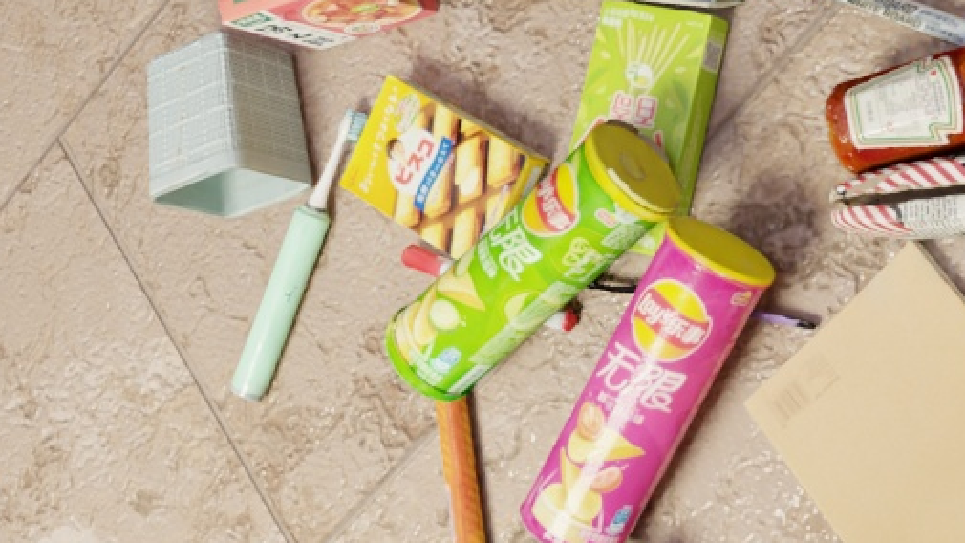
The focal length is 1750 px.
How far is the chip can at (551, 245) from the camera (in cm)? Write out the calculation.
Opposite edges: (406, 384), (655, 149)
True size across the line of sight ≈ 21.5 cm
Size in the image = √((655 - 406)² + (384 - 149)²) = 342 px
Depth = focal length · true size / size in the image = 1750 · 21.5 / 342 = 110.0 cm
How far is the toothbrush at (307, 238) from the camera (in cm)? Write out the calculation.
Opposite edges: (351, 110), (246, 399)
True size across the line of sight ≈ 22.1 cm
Size in the image = √((351 - 246)² + (399 - 110)²) = 307 px
Depth = focal length · true size / size in the image = 1750 · 22.1 / 307 = 126.0 cm
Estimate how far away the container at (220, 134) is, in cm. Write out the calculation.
Opposite edges: (229, 30), (229, 217)
True size across the line of sight ≈ 13.5 cm
Size in the image = 217 - 30 = 187 px
Depth = focal length · true size / size in the image = 1750 · 13.5 / 187 = 126.3 cm
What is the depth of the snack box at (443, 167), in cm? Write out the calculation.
Opposite edges: (369, 107), (524, 193)
True size across the line of sight ≈ 12.1 cm
Size in the image = √((524 - 369)² + (193 - 107)²) = 177 px
Depth = focal length · true size / size in the image = 1750 · 12.1 / 177 = 119.6 cm
